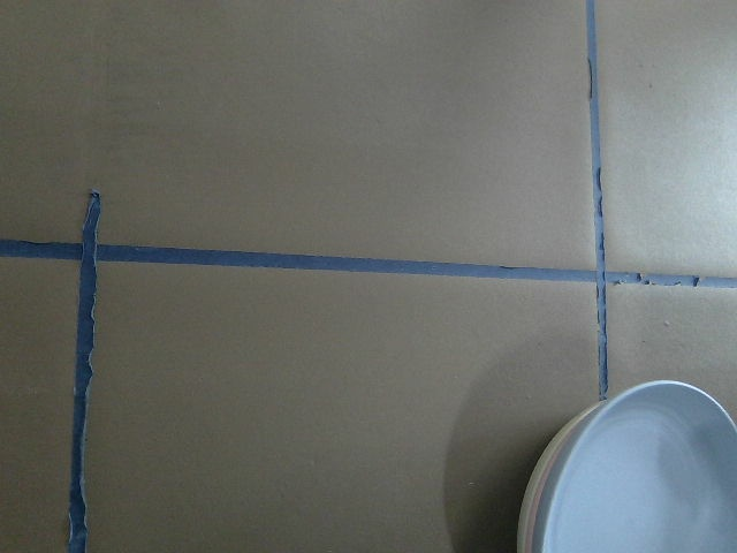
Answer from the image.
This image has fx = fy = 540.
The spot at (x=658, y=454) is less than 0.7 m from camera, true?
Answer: yes
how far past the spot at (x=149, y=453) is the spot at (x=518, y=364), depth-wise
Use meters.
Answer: approx. 0.108 m
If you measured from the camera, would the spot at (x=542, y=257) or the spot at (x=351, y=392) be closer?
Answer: the spot at (x=351, y=392)
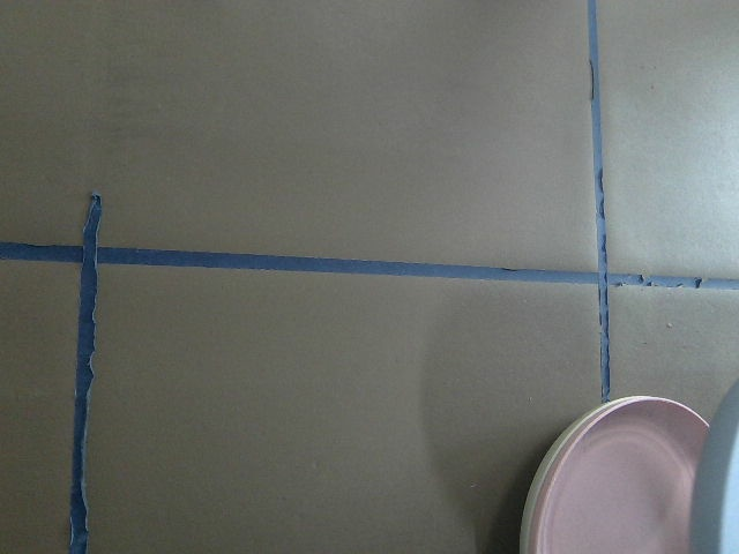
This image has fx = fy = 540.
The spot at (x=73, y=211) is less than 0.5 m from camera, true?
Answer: yes
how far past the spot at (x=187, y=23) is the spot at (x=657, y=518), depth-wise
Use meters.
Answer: approx. 0.104 m
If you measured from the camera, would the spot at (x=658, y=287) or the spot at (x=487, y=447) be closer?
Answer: the spot at (x=487, y=447)
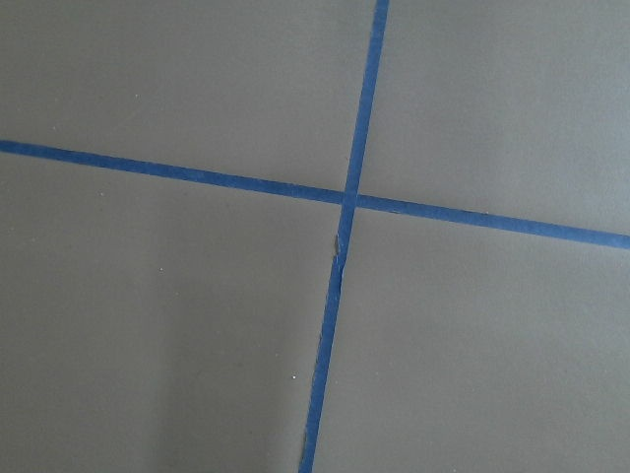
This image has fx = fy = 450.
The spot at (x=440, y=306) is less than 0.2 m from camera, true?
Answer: no
